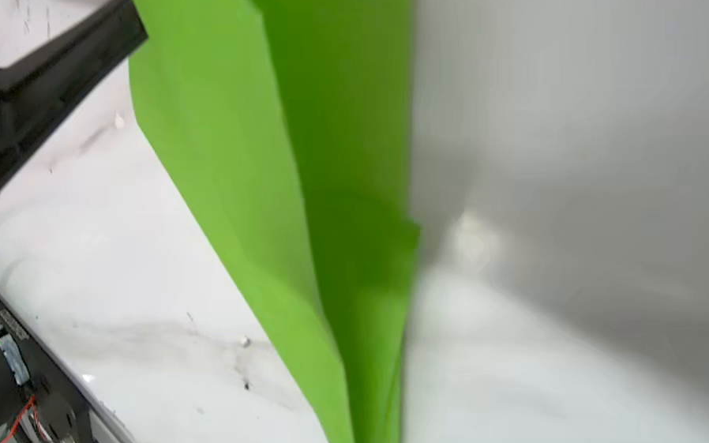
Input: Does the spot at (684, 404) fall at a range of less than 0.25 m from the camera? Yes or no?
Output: Yes.
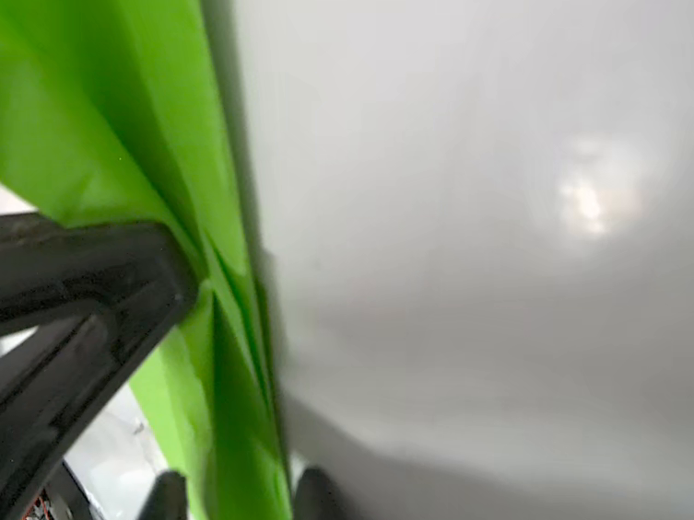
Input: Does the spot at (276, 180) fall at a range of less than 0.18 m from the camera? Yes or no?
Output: Yes.
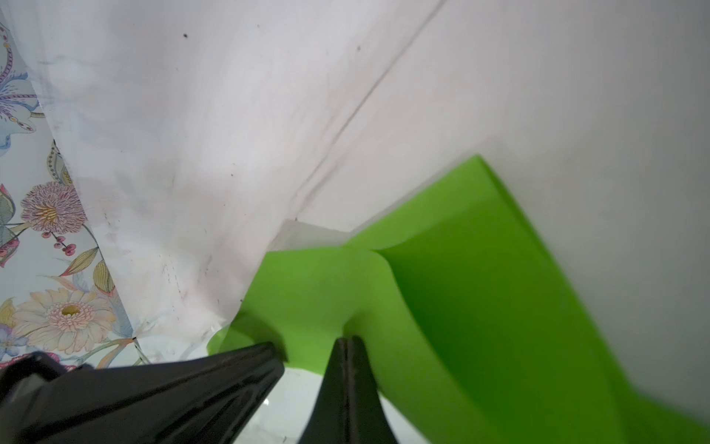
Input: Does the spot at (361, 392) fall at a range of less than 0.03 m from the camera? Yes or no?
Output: No.
